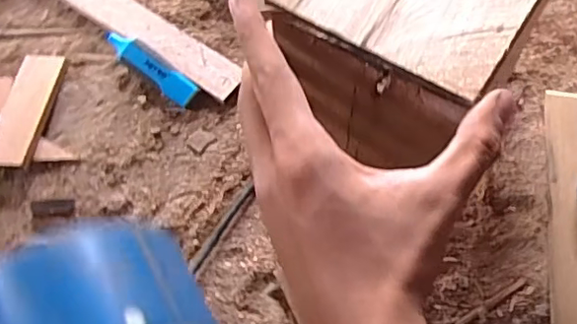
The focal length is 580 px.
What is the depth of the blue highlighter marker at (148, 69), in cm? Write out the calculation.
Edges: (106, 35), (193, 100)
Real span parallel to the image plane: about 9.6 cm
Span in pixels = sqrt((193 - 106)^2 + (100 - 35)^2) = 109 px
Distance from the camera = focal length * real span / span in pixels = 580 * 9.6 / 109 = 51.1 cm
